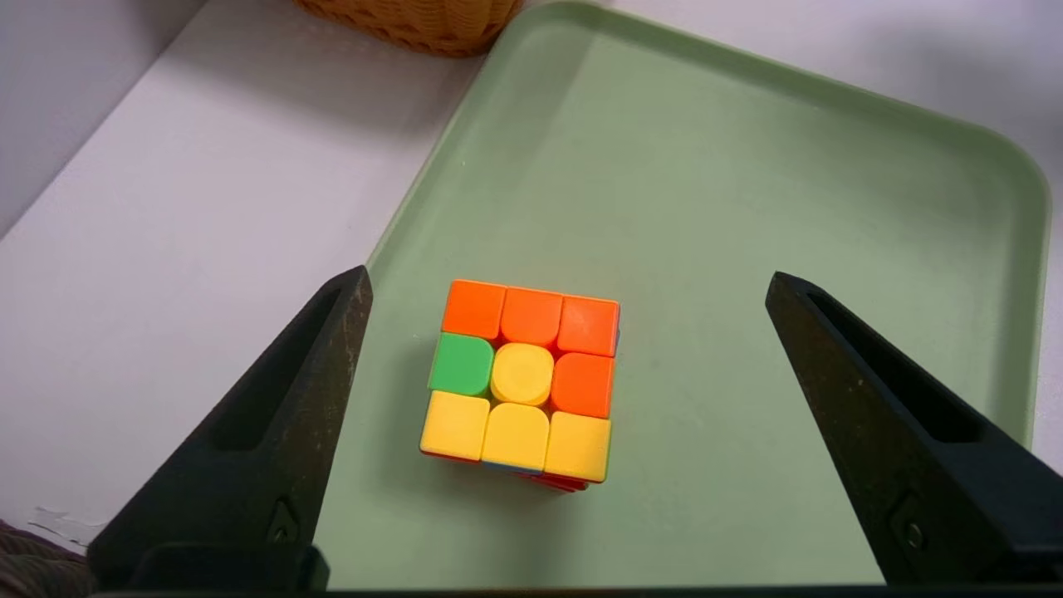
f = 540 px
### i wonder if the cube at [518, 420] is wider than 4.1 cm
Yep.

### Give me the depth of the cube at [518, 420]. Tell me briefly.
Roughly 15.8 cm.

